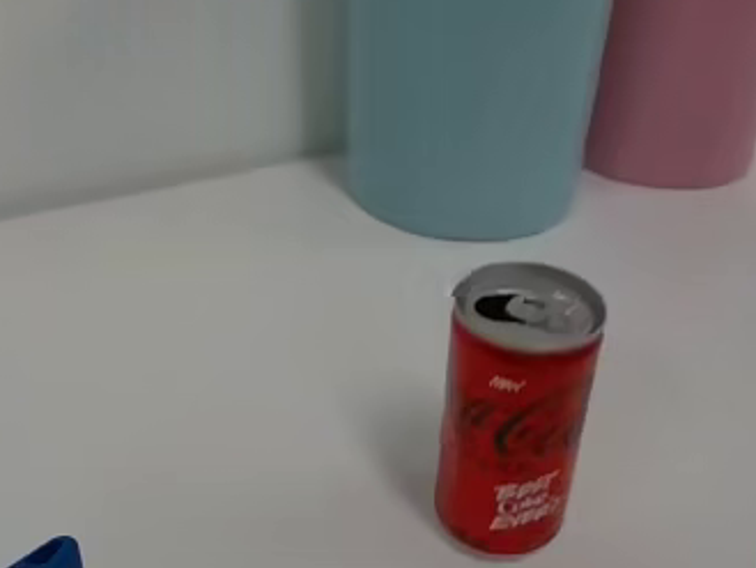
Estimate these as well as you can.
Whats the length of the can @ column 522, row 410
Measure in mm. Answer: It comes to about 109 millimeters.
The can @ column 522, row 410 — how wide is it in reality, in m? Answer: About 0.050 meters, judging by the image.
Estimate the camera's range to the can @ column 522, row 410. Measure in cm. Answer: Maybe 30.0 centimeters.
